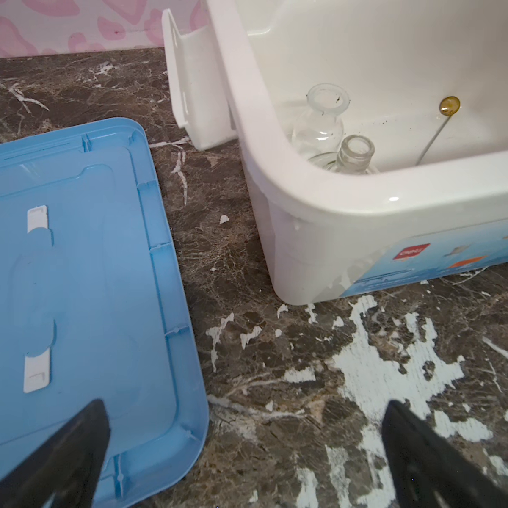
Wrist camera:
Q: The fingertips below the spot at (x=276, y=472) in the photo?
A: no
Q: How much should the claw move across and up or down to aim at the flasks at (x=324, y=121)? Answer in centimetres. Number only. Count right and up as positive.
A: [7.1, 7.3]
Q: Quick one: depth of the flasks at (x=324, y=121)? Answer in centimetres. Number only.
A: 23.8
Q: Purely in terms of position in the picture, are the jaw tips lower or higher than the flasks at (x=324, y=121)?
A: lower
